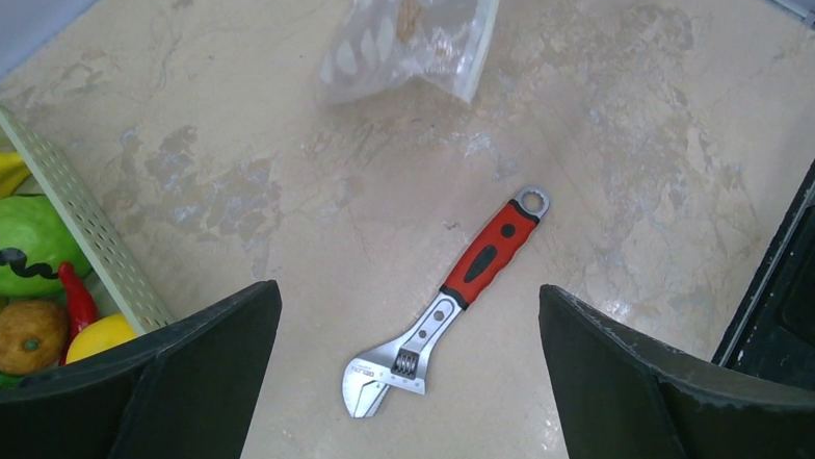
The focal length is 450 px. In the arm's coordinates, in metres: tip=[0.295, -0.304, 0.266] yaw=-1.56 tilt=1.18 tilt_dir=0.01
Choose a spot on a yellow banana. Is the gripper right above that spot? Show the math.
Yellow banana: pixel (6, 172)
Going straight down, the gripper lands at: (417, 344)
Offset right in the image ≈ -0.350 m
Offset up in the image ≈ 0.136 m
Image right, in the arm's axes = (cos(yaw), sin(yaw)) = (cos(-1.56), sin(-1.56)) = (0.011, -1.000)
Image up, in the arm's axes = (-sin(yaw), cos(yaw)) = (1.000, 0.011)
Move = offset right * image right + offset up * image up = -0.350 * (0.011, -1.000) + 0.136 * (1.000, 0.011) = (0.132, 0.351) m
Target = tip + move = (0.295, -0.304) + (0.132, 0.351) = (0.427, 0.047) m
Distance to move = sqrt(0.132^2 + 0.351^2) = 0.375 m
Lined up (within 0.02 m)? 0.375 >= 0.02, so no
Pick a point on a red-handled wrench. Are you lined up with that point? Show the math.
Red-handled wrench: pixel (389, 366)
Going straight down, the gripper lands at: (417, 344)
Offset right in the image ≈ -0.023 m
Offset up in the image ≈ -0.018 m
Image right, in the arm's axes = (cos(yaw), sin(yaw)) = (cos(-1.56), sin(-1.56)) = (0.011, -1.000)
Image up, in the arm's axes = (-sin(yaw), cos(yaw)) = (1.000, 0.011)
Move = offset right * image right + offset up * image up = -0.023 * (0.011, -1.000) + (-0.018) * (1.000, 0.011) = (-0.018, 0.023) m
Target = tip + move = (0.295, -0.304) + (-0.018, 0.023) = (0.277, -0.281) m
Distance to move = sqrt((-0.018)^2 + 0.023^2) = 0.029 m
Lined up (within 0.02 m)? 0.029 >= 0.02, so no
